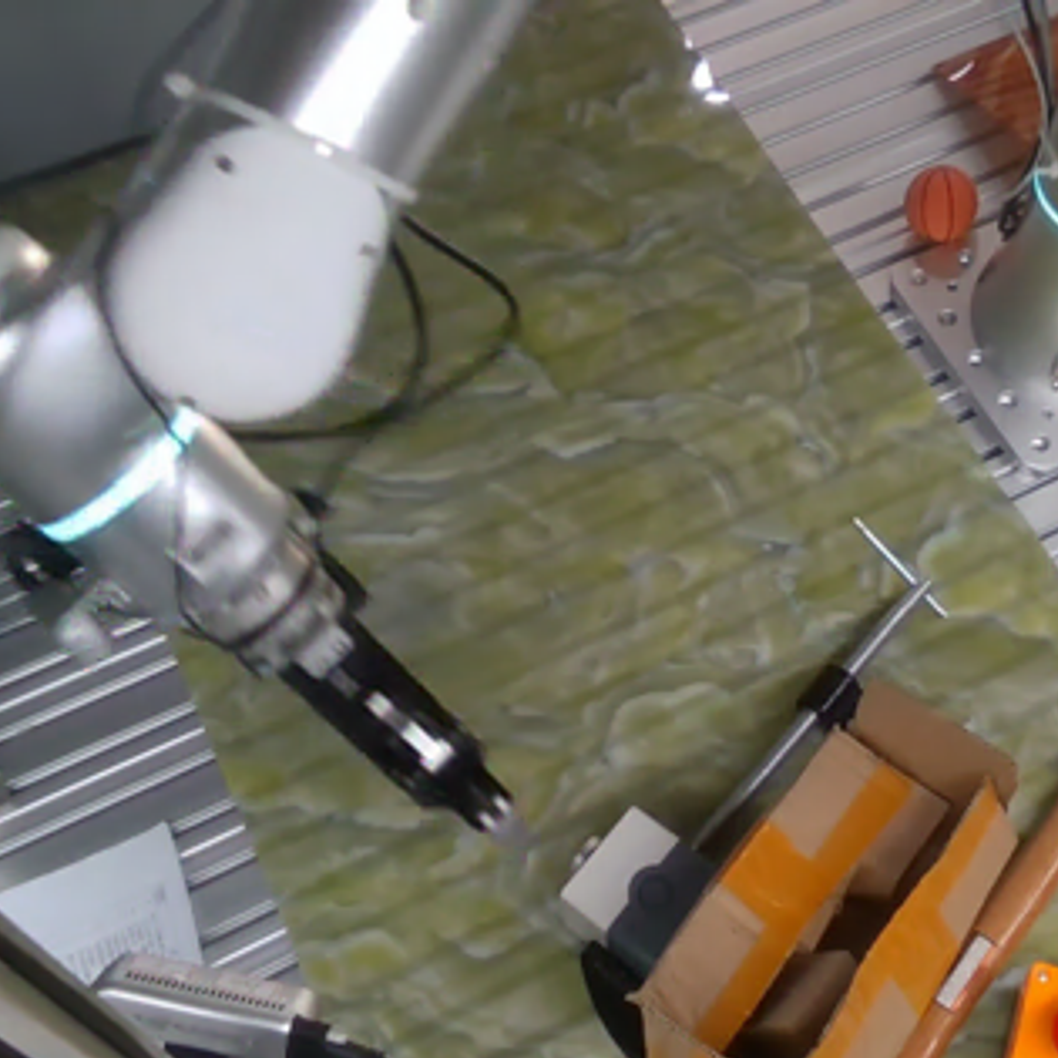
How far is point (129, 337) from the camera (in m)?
0.634
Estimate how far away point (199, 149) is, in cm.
63.9
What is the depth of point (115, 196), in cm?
70.4
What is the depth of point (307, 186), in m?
0.630
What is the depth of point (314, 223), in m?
0.635
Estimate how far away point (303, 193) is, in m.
0.630
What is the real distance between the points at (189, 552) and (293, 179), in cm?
22.8
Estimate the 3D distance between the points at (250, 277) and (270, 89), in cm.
7.5
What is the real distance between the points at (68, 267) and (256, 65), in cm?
14.0
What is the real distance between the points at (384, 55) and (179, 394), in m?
0.163
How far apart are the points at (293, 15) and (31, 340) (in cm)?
20.2
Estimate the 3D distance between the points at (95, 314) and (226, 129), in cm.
12.4
